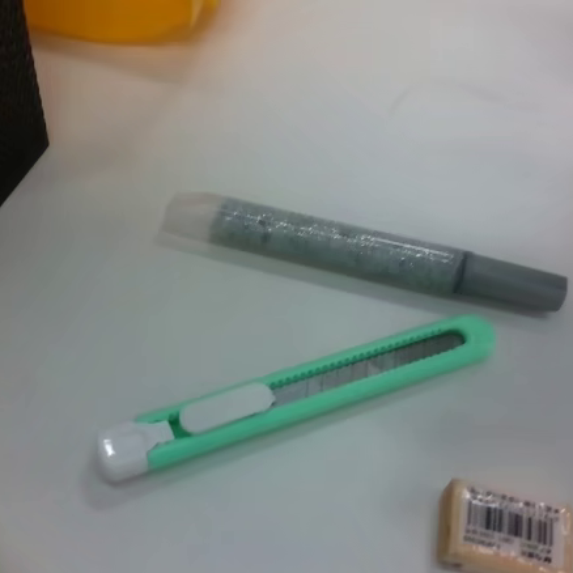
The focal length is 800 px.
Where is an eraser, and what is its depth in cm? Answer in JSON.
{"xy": [497, 535], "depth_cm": 21.1}
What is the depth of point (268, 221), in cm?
26.7
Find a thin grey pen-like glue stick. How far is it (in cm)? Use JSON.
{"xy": [404, 262], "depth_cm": 25.9}
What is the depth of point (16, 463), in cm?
23.5
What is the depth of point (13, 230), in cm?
28.0
